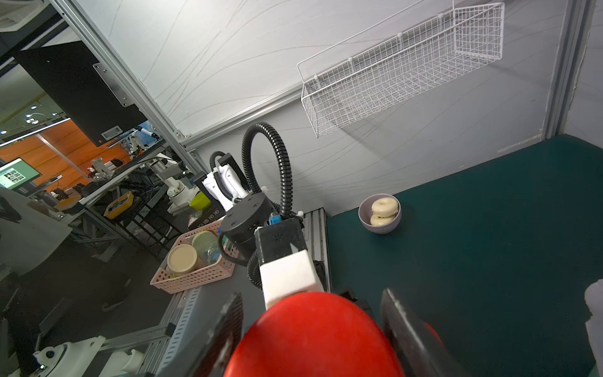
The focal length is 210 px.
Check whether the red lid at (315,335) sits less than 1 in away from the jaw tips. Yes
